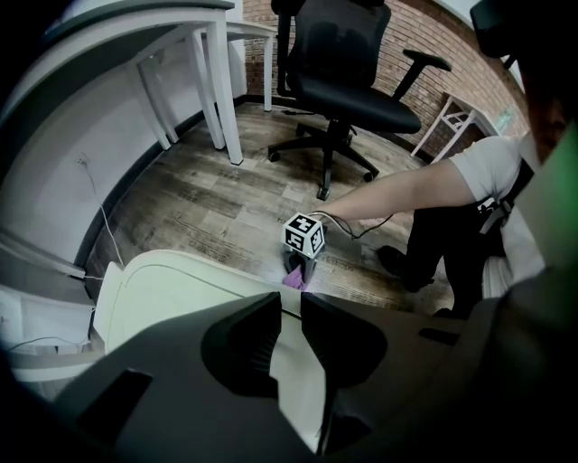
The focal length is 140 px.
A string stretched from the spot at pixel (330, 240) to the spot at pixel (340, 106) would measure 48 cm.
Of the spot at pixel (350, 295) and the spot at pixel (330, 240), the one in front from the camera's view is the spot at pixel (350, 295).
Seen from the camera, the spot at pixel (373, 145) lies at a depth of 99 cm.
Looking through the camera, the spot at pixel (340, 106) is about 30 cm away.
